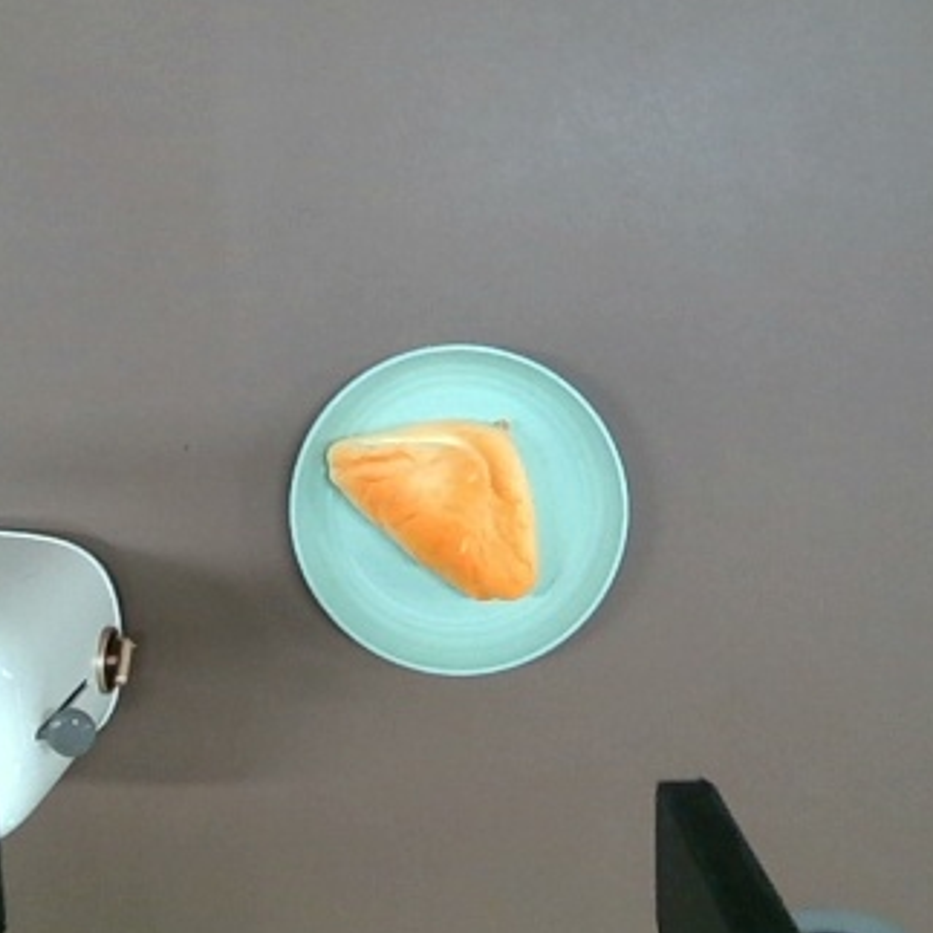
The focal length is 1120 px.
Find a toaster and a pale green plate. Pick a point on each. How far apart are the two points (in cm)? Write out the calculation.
Toaster: at (7, 642), depth ≈ 55.2 cm
Pale green plate: at (374, 590), depth ≈ 68.4 cm
Gap across the image ≈ 17.9 cm
Depth gap = 68.4 − 55.2 = 13.2 cm
Distance = √(gap across the image² + depth gap²) = √(17.9² + 13.2²) = 22.2 cm
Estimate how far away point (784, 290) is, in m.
0.661
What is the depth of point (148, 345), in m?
0.679
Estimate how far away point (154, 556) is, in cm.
69.5
